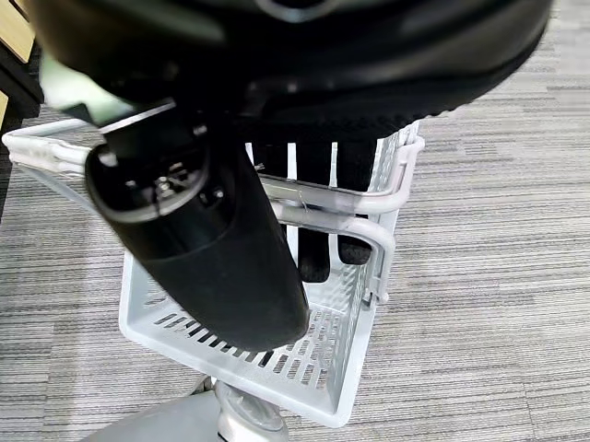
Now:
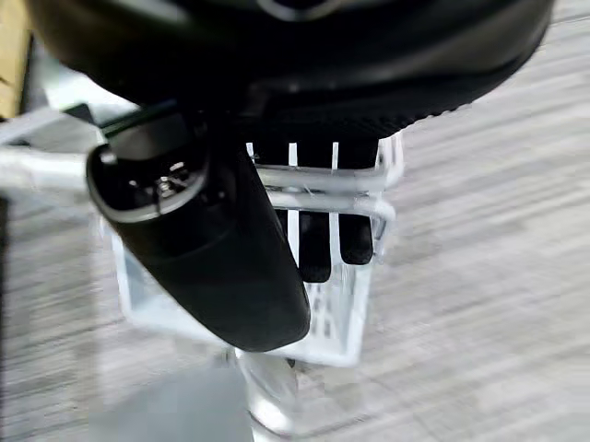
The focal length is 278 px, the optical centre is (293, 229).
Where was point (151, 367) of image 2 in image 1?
[124, 357]
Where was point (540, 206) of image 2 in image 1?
[552, 284]
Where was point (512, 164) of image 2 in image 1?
[536, 233]
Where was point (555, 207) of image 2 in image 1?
[567, 288]
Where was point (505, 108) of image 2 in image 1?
[545, 171]
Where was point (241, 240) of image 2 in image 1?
on the gripper
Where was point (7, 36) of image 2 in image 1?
out of view
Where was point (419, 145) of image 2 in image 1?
[448, 189]
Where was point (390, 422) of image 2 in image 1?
out of view
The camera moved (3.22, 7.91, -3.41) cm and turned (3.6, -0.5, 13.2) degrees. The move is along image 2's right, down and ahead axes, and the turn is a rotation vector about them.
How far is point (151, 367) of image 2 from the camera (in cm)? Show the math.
In image 1: (124, 357)
Lens distortion: small
With the camera's turn undone = (124, 357) rotated by (-3.6, 0.5, -13.2) degrees = (158, 415)
Parallax in y = 415 - 367 = 48 px
Pixels from centre = 415 - 229 = 186 px
Depth = (focal length * move down - pixels from centre * move ahead) / parallax = (278 * 7.91 - 186 * (-3.41)) / 48 = (2198.98 - (-634.26)) / 48 = 2833.24 / 48 = 59.0 cm
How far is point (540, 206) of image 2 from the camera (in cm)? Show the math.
In image 1: (552, 284)
Lens distortion: small
With the camera's turn undone = (552, 284) rotated by (-3.6, 0.5, -13.2) degrees = (566, 240)
Parallax in y = 240 - 206 = 34 px
Pixels from centre = 240 - 229 = 11 px
Depth = (focal length * move down - pixels from centre * move ahead) / parallax = (278 * 7.91 - 11 * (-3.41)) / 34 = (2198.98 - (-37.51)) / 34 = 2236.49 / 34 = 65.8 cm
